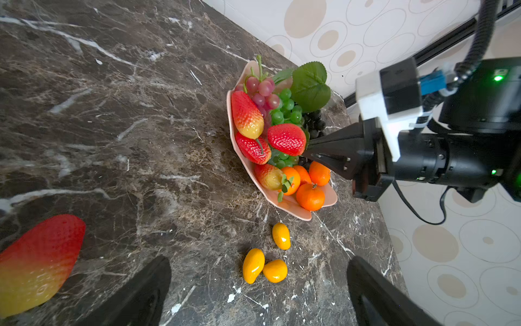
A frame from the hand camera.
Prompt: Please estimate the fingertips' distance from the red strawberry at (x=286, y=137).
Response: The distance separating the red strawberry at (x=286, y=137) from the fingertips is 158 millimeters.

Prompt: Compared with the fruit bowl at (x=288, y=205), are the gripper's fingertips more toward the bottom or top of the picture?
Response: The gripper's fingertips are closer to the bottom edge than the fruit bowl at (x=288, y=205).

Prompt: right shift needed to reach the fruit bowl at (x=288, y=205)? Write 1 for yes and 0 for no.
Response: 1

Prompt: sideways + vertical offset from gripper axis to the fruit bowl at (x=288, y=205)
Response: In the gripper frame, pointing the fingers straight at the fruit bowl at (x=288, y=205) calls for a shift of 46 millimeters to the right and 80 millimeters down.

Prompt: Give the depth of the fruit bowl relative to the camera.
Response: The estimated depth of the fruit bowl from the camera is 260 millimeters.

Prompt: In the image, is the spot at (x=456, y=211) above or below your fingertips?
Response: The spot at (x=456, y=211) appears above the fingertips in the image.

